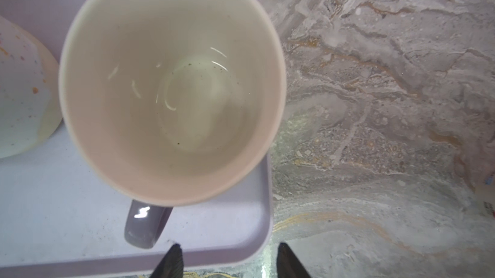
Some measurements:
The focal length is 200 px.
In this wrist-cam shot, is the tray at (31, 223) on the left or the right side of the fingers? left
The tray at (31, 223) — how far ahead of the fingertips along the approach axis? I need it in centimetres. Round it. 6 centimetres
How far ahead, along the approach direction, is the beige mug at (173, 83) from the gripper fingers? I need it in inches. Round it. 4 inches
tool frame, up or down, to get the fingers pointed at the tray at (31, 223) down
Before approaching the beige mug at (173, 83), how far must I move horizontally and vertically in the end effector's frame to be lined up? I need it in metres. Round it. left: 0.04 metres and up: 0.05 metres
